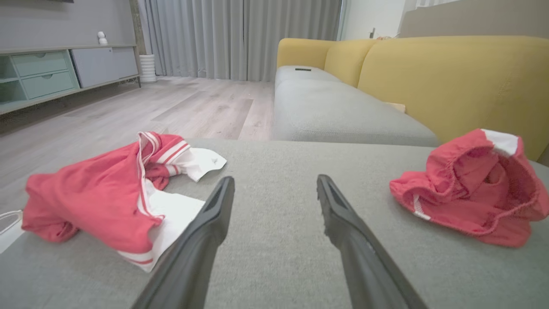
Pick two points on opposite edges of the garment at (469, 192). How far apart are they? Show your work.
Actual span ≈ 13.9 cm
Edges: (445, 143), (495, 244)
Apparent span = sqrt((495 - 445)^2 + (244 - 143)^2) = 113 px
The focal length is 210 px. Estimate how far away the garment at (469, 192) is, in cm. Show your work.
Distance = focal length * actual span / apparent span = 210 * 13.9 / 113 = 25.8 cm
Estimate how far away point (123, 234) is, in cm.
19.2
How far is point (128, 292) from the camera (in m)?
0.189
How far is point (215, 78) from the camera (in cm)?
370.3
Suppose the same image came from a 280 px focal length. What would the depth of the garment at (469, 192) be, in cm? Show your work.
Distance = focal length * actual span / apparent span = 280 * 13.9 / 113 = 34.4 cm
